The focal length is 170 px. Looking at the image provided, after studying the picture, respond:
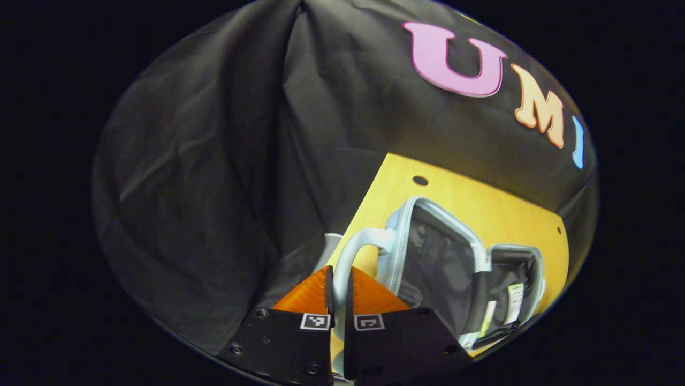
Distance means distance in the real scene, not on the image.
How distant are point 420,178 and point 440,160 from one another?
124 mm

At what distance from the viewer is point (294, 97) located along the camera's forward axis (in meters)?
0.522

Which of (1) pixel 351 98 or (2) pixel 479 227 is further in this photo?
(1) pixel 351 98

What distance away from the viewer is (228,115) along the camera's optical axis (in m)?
0.351

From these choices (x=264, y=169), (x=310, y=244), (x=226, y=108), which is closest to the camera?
(x=226, y=108)

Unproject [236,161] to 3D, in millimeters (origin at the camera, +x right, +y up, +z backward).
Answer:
(-313, 116, -428)

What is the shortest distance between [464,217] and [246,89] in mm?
784

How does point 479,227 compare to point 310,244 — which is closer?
point 479,227

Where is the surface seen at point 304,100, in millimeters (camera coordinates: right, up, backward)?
(-136, 394, -527)

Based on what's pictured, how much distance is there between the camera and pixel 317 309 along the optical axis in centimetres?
7.1

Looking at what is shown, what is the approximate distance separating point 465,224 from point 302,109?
706 mm

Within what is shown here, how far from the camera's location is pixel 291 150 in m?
0.628

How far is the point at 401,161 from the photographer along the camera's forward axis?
617mm

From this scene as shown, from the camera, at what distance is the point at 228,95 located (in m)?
0.315

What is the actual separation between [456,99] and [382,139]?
31.8cm

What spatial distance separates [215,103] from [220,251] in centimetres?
50.1

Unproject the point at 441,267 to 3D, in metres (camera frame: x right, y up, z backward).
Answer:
(0.203, -0.167, -0.278)

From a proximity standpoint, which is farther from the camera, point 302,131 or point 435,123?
point 302,131

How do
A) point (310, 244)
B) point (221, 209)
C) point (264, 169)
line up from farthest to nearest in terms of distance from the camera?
point (310, 244), point (264, 169), point (221, 209)

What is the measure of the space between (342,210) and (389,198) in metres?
0.435

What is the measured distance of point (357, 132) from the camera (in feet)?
1.916

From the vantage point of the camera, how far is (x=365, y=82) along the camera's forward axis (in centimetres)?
44.1

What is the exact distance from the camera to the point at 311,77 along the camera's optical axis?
0.458 m
